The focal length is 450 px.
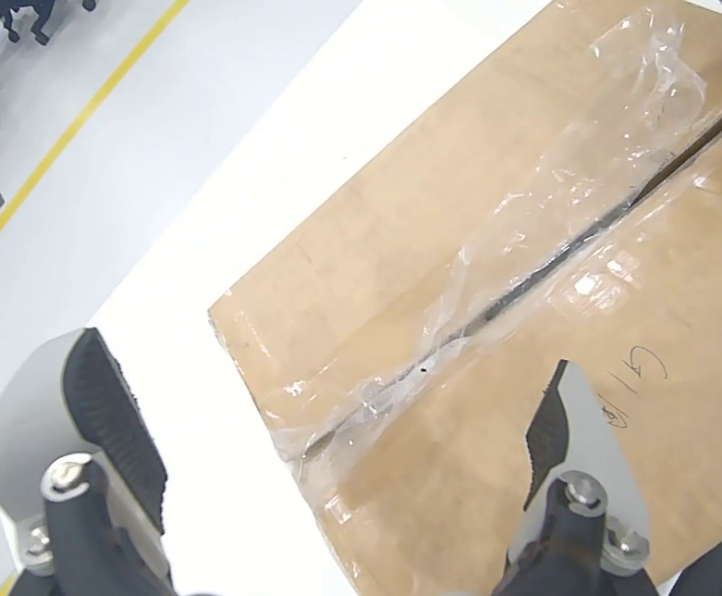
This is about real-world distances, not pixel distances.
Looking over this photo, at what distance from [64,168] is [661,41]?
2.261 m

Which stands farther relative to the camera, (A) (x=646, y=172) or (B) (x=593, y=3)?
(B) (x=593, y=3)

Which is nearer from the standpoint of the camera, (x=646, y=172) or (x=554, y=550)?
(x=554, y=550)

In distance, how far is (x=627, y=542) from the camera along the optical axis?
8.2 cm

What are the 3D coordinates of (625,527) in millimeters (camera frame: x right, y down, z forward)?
(52, 45, 84)

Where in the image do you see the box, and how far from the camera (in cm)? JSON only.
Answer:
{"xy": [593, 268], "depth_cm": 20.5}

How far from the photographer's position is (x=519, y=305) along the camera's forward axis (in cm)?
21.1

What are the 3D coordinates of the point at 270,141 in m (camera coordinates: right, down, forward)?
(-0.111, -0.191, 0.552)

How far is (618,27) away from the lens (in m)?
0.248

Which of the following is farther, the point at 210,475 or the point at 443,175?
the point at 210,475

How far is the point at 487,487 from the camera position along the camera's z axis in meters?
0.186

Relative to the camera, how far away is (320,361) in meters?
0.238

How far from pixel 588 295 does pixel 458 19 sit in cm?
43.7

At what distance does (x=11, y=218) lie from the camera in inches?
75.97

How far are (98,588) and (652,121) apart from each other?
0.275 meters

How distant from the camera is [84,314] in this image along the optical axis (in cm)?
150.6

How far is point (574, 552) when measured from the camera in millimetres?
74

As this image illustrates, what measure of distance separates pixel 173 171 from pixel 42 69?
149.9cm
